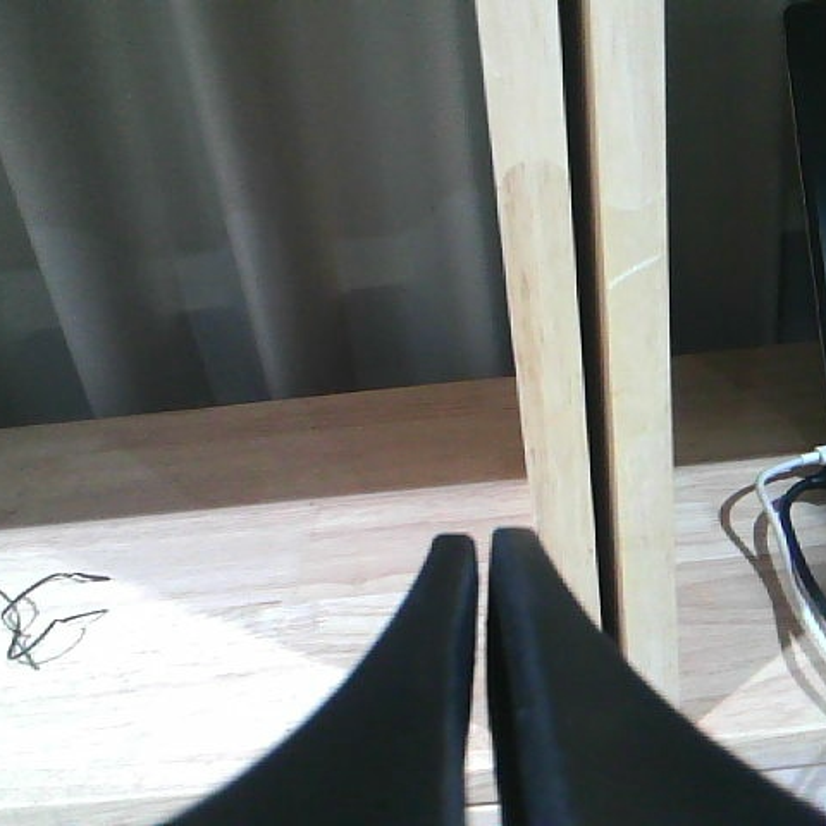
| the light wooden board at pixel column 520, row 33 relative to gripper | Right 0.4 in; up 2.9 in; forward 4.2 in. |
